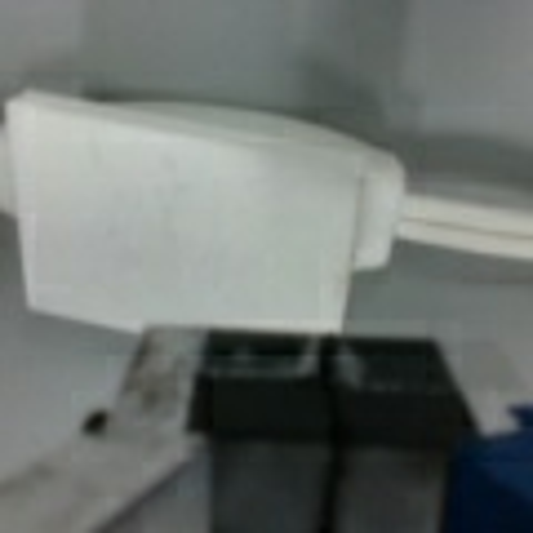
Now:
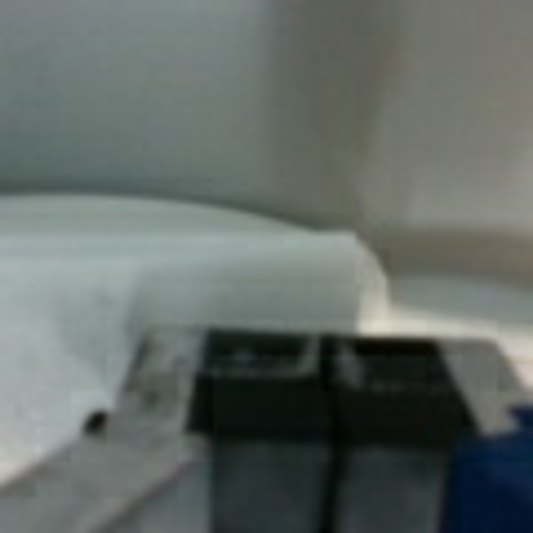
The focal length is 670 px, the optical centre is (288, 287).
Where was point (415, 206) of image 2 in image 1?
[425, 120]
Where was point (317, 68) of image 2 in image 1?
[355, 9]
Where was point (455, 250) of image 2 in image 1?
[454, 157]
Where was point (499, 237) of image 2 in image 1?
[488, 146]
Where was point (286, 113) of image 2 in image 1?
[331, 44]
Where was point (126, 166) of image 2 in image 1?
[209, 84]
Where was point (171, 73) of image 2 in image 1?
[247, 11]
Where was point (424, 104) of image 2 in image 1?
[433, 39]
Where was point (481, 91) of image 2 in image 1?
[476, 29]
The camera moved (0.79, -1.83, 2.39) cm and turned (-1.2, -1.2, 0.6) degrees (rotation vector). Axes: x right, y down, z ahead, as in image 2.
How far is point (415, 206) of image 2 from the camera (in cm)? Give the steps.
Same point in image 1: (425, 120)
Lens distortion: small
With the camera's turn undone = (425, 120) rotated by (1.2, 1.2, -0.6) degrees = (439, 103)
Shift in y = 103 − 206 = -103 px
Pixels from centre = 103 − 287 = -184 px
Depth = (focal length × move down − pixels from centre × move ahead) / shift = (670 × (-1.83) − (-184) × 2.39) / (-103) = (-1226.1 − (-439.76)) / (-103) = -786.34 / (-103) = 7.6 cm
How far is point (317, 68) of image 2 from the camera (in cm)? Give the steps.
Same point in image 1: (355, 9)
Lens distortion: small
With the camera's turn undone = (355, 9) rotated by (1.2, 1.2, -0.6) degrees = (367, -9)
Shift in y = -9 − 68 = -77 px
Pixels from centre = -9 − 287 = -296 px
Depth = (focal length × move down − pixels from centre × move ahead) / shift = (670 × (-1.83) − (-296) × 2.39) / (-77) = (-1226.1 − (-707.44)) / (-77) = -518.66 / (-77) = 6.7 cm
